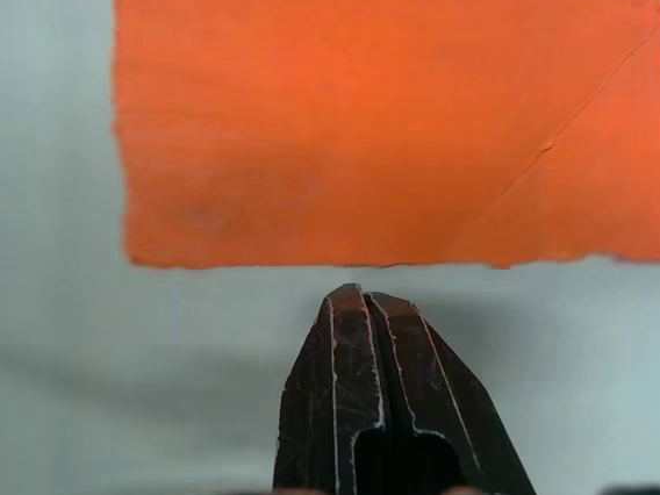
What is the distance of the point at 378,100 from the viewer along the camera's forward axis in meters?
0.102

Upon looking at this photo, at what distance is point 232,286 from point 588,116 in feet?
0.318

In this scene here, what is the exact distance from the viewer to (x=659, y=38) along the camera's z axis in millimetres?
117

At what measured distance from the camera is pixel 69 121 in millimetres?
95

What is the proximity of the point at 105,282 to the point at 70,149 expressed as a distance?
0.095 feet

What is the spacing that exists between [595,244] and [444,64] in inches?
2.31

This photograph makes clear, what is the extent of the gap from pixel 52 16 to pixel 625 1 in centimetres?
13.7

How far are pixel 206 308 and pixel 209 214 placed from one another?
20 millimetres

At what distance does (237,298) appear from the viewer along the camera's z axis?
0.321 ft

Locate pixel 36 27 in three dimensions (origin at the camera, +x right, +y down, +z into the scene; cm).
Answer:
(-6.1, -4.6, 9.5)

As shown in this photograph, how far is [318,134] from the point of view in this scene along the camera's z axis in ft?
0.326

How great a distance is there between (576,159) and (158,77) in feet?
0.330

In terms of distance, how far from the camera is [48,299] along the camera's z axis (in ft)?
0.306

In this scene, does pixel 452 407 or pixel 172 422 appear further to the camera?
pixel 172 422

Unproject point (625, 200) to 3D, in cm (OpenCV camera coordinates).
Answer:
(7.6, -1.2, 11.5)

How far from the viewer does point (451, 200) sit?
0.105m

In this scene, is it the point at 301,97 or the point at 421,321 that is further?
the point at 301,97

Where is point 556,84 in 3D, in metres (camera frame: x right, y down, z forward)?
(0.056, -0.041, 0.112)

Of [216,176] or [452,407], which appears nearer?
[452,407]

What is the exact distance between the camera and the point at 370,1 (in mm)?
104

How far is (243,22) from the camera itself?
0.323 feet
